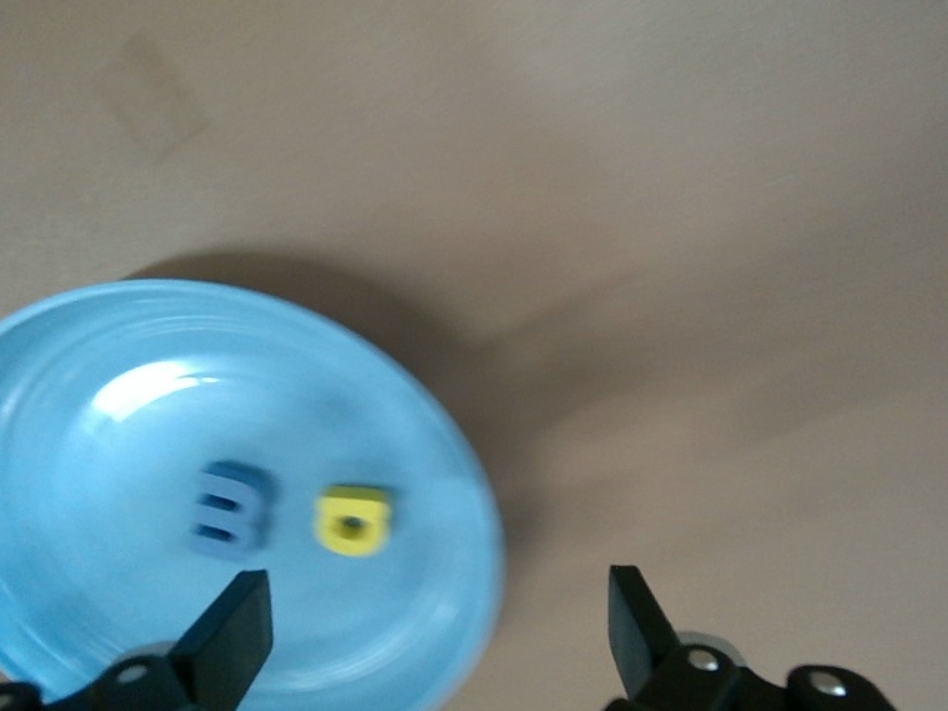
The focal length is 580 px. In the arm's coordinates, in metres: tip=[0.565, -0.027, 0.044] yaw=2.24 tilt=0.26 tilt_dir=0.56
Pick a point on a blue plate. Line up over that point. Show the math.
Blue plate: pixel (142, 385)
Where the gripper would land: (451, 507)
Gap right in the image ~ -0.105 m
Gap up in the image ~ 0.042 m
Image right, in the arm's axes = (cos(yaw), sin(yaw)) = (cos(2.24), sin(2.24)) = (-0.620, 0.784)
Image up, in the arm's axes = (-sin(yaw), cos(yaw)) = (-0.784, -0.620)
Move = gap right * image right + gap up * image up = -0.105 * (-0.620, 0.784) + 0.042 * (-0.784, -0.620) = (0.032, -0.108) m
Goal = tip + move = (0.565, -0.027) + (0.032, -0.108) = (0.597, -0.135) m
Distance to move = sqrt(0.032**2 + (-0.108)**2) = 0.113 m
Lined up already (within 0.02 m)? 0.113 >= 0.02, so no
